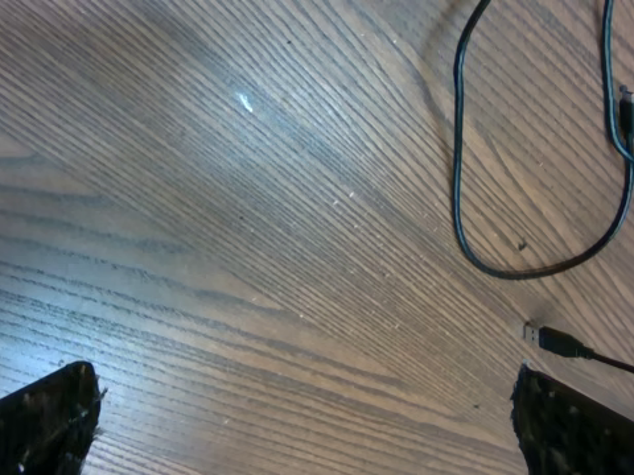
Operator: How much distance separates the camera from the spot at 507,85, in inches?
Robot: 10.5 inches.
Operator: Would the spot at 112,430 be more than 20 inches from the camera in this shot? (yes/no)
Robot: No
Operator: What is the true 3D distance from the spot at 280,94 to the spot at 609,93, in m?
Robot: Close to 0.230 meters.
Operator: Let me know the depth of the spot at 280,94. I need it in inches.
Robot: The spot at 280,94 sits about 8.9 inches away.
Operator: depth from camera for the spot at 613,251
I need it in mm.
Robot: Somewhere near 335 millimeters.
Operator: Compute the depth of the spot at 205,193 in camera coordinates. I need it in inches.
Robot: 9.0 inches or so.
